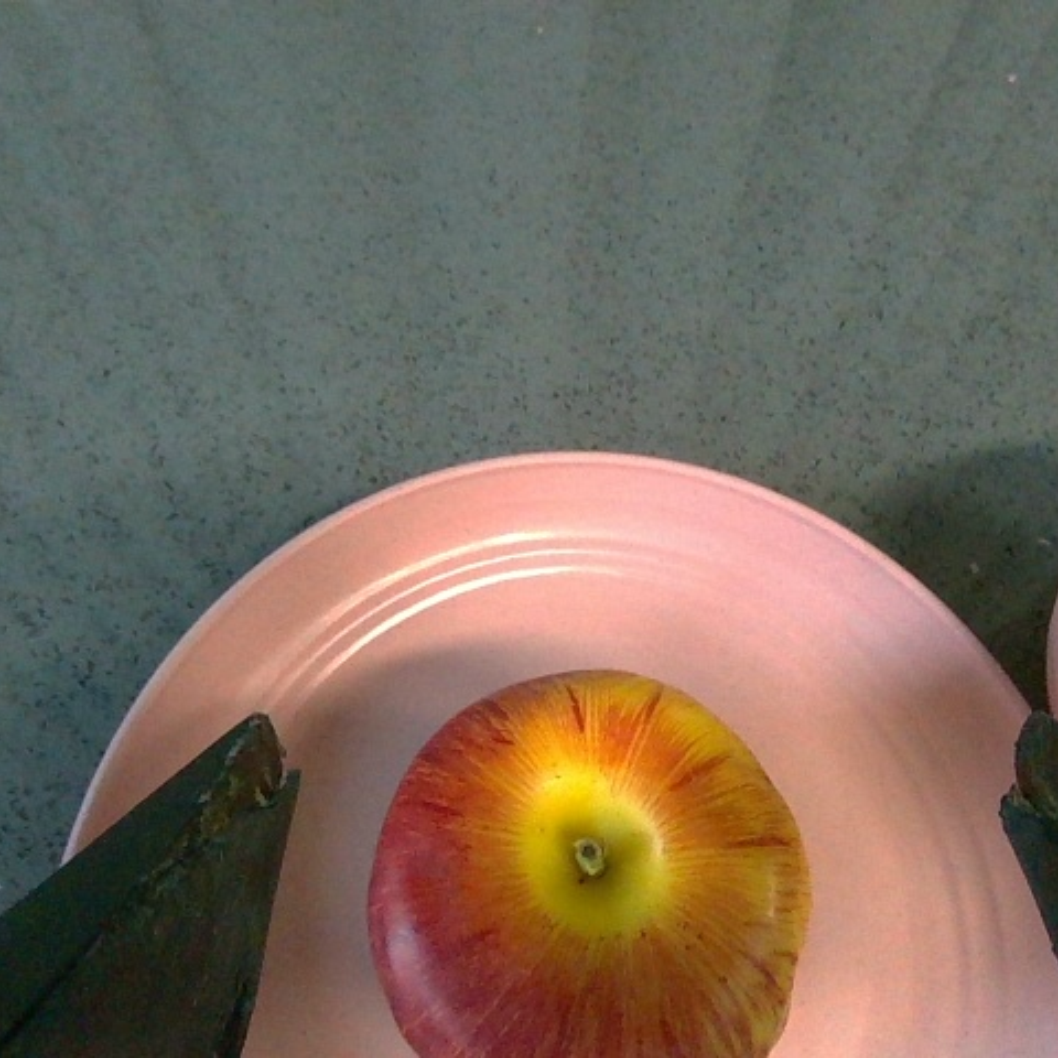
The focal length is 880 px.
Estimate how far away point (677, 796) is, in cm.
13.1
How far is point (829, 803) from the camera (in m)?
0.194
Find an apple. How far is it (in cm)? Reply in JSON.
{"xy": [589, 887], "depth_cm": 12.5}
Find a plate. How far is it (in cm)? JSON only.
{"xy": [477, 578], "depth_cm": 21.3}
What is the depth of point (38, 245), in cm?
29.0
